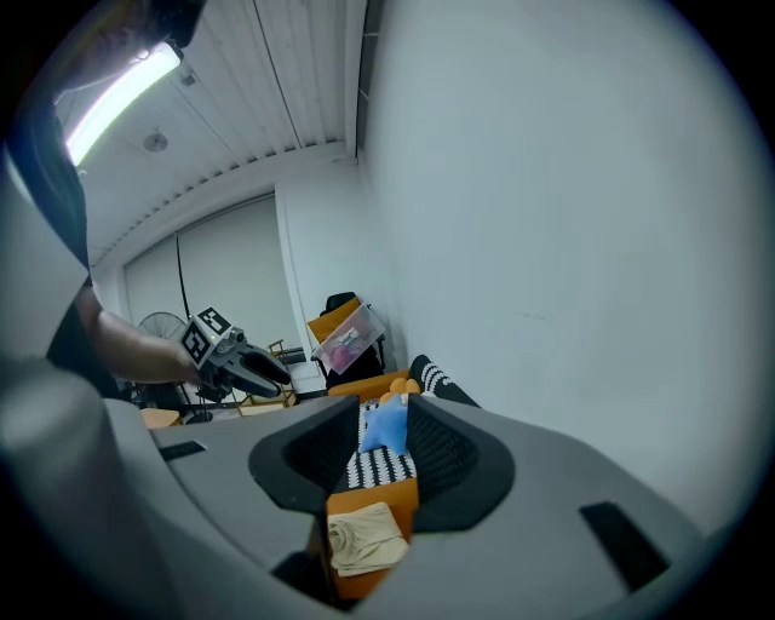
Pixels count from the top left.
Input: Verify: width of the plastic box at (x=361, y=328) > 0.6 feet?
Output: Yes
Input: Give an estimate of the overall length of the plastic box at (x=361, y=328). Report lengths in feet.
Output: 2.0 feet
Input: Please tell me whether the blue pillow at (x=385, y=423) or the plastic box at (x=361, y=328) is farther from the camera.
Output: The plastic box
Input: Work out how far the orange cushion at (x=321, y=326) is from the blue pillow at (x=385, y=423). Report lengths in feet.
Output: 3.8 feet
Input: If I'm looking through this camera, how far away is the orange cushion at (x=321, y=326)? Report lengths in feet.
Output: 5.6 feet
